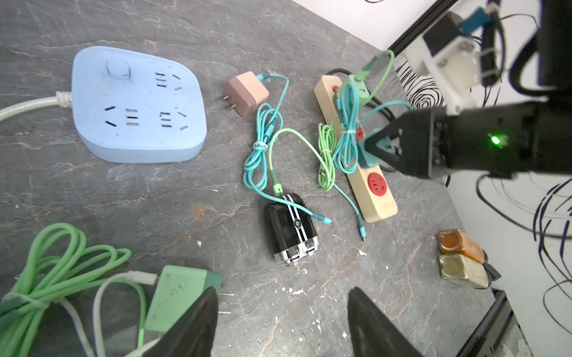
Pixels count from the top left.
Prompt: If the beige power strip is pushed straight away from the plugged black shaver, which way does the beige power strip slide in the image, left or right?
Response: right

Prompt: A speaker who always confuses left and right asks for 'the left one' of the beige power strip and the plugged black shaver in this picture. Which do they actually want, the plugged black shaver or the beige power strip?
Response: the beige power strip

